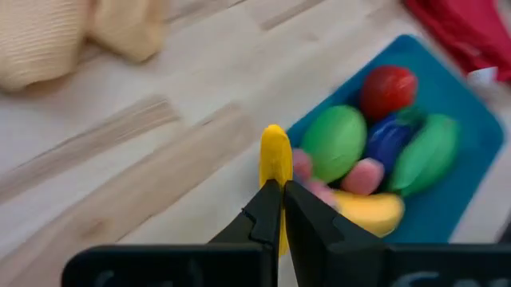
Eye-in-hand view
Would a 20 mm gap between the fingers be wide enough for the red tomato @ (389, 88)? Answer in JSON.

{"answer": false}

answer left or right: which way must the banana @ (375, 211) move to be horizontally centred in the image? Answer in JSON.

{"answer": "left"}

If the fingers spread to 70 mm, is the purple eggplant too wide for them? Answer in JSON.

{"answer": false}

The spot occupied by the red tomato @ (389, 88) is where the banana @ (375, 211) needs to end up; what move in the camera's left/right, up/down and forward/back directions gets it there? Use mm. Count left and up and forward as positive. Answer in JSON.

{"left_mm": -26, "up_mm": 106, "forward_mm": 29}

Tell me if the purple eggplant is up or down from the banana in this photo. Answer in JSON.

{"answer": "up"}

